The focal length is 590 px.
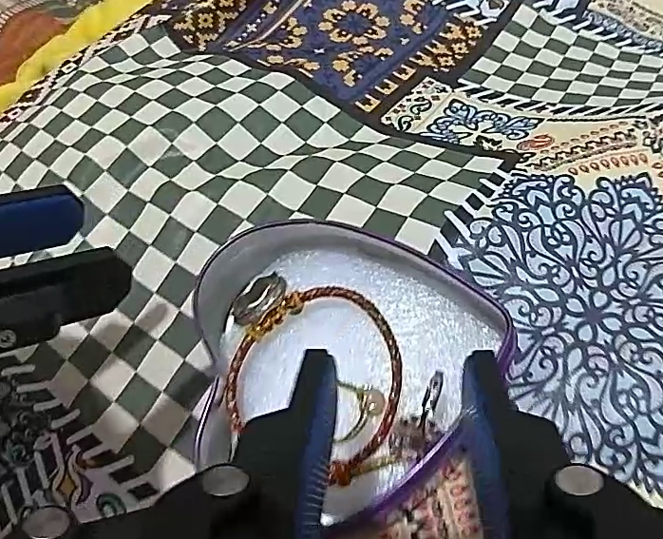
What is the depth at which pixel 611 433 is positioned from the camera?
0.163 metres

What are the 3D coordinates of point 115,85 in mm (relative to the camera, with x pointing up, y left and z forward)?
(94, 115, 283)

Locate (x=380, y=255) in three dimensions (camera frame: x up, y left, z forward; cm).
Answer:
(0.4, -1.5, 18.2)

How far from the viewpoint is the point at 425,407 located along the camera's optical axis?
160 millimetres

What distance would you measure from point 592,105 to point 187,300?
0.702ft

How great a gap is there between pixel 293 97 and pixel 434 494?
196mm

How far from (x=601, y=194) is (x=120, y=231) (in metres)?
0.199

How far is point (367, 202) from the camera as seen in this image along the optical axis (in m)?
0.229

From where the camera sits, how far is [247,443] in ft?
0.294

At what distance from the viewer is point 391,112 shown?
0.287 m

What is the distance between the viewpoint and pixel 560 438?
0.296ft

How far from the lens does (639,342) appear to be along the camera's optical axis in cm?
17.4

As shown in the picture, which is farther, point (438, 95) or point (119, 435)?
point (438, 95)

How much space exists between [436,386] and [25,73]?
376mm

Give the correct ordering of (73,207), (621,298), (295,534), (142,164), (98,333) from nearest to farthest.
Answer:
(295,534) < (73,207) < (621,298) < (98,333) < (142,164)

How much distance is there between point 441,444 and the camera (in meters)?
0.151

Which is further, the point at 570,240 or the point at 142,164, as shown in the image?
the point at 142,164

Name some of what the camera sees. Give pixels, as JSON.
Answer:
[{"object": "red braided bracelet", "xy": [381, 305]}, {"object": "silver ring", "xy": [257, 302]}]
